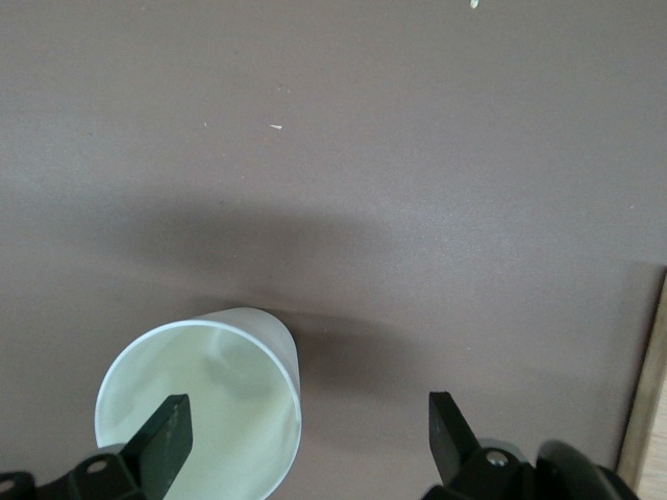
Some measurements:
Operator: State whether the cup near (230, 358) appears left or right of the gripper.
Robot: Left.
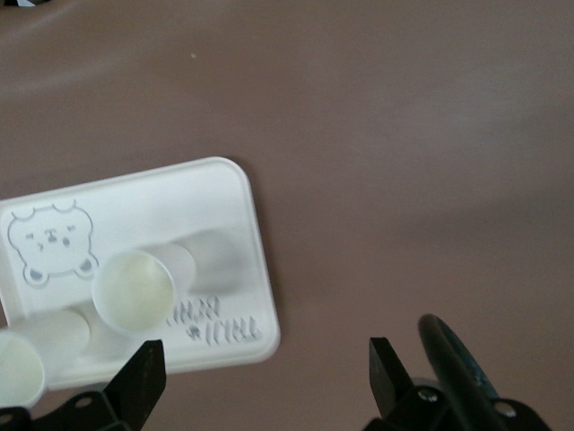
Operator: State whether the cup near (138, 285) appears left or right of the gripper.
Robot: Left.
